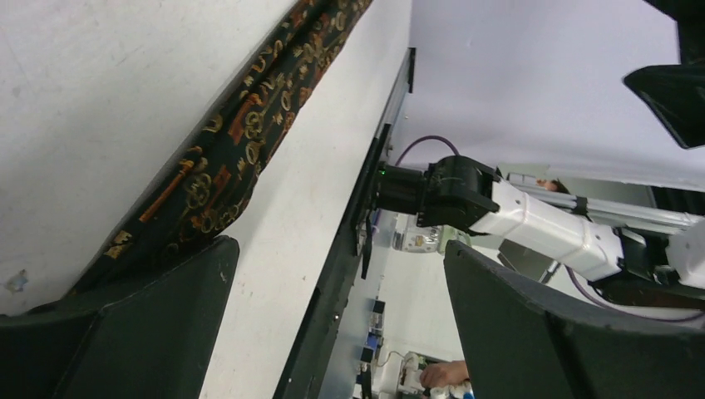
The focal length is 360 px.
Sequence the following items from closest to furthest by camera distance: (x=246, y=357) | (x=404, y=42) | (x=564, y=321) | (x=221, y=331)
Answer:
(x=564, y=321), (x=221, y=331), (x=246, y=357), (x=404, y=42)

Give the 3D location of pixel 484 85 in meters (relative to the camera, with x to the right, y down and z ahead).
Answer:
(0.247, -0.219, 0.661)

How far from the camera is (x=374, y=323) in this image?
920mm

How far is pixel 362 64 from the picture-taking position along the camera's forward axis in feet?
1.084

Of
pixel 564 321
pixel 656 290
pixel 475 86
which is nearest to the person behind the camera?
pixel 564 321

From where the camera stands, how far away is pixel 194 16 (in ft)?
0.376

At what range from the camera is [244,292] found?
187 mm

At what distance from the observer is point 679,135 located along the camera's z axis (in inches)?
9.32

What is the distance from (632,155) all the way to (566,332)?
80.4 centimetres

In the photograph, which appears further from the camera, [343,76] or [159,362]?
[343,76]

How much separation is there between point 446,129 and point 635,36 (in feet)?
1.090

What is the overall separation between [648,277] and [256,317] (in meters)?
0.488

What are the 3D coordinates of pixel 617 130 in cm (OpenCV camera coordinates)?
(48.9, -13.6, 65.2)

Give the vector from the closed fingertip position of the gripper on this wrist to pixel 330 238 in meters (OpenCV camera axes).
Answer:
(-0.014, 0.016, 0.188)

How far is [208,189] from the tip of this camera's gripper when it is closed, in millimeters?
55

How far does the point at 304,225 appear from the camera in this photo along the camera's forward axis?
0.260 metres

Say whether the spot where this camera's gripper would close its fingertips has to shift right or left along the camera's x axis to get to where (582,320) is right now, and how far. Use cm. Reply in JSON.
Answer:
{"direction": "right", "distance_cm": 4.9}

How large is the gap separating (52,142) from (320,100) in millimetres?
177

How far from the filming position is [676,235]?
1.470 feet

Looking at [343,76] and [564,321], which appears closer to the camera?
[564,321]

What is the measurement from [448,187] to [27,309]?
1.317 feet

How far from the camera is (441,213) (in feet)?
1.458

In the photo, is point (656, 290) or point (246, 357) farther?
point (656, 290)

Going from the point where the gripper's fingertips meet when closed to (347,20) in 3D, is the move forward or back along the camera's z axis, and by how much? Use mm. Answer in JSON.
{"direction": "forward", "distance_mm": 79}

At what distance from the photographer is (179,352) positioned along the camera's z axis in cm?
10.2

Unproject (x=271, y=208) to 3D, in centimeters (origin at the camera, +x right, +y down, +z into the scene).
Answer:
(-4.4, 0.2, 19.9)

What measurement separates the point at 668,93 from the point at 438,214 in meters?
0.258
